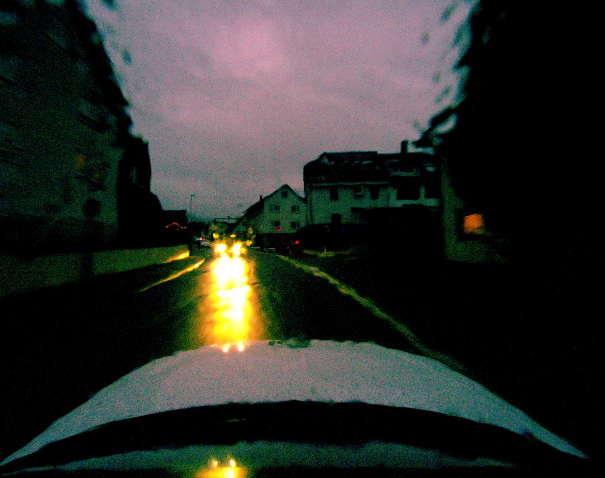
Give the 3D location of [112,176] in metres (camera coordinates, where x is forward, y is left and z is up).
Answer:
(14.29, 10.56, 3.43)

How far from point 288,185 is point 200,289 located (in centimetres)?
4341

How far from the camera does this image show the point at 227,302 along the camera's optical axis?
6554mm

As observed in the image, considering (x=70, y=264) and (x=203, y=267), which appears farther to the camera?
(x=203, y=267)

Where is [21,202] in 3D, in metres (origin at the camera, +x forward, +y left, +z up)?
(9.69, 10.82, 1.40)

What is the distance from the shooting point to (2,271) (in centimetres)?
621

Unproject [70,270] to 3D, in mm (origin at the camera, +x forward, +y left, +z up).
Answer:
(8497, 7720, -1042)

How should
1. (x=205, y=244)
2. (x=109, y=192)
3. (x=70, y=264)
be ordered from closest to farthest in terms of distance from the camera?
(x=70, y=264)
(x=109, y=192)
(x=205, y=244)

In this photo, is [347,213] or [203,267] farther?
[347,213]

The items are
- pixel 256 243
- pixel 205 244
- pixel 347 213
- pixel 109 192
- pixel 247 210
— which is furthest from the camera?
pixel 247 210

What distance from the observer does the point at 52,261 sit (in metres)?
7.78

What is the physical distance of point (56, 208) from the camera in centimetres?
1109

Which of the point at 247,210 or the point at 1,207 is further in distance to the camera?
the point at 247,210

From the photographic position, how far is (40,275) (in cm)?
733

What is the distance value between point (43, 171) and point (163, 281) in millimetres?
7021

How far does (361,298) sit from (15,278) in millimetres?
8943

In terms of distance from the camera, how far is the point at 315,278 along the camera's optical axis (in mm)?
10388

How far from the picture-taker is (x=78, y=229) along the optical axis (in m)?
12.1

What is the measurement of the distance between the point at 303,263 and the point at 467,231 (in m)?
8.37

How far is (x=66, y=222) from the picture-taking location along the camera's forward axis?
11.5m

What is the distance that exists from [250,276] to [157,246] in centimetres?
812

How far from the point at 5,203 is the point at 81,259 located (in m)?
3.66

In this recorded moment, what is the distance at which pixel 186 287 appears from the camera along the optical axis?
8538 millimetres
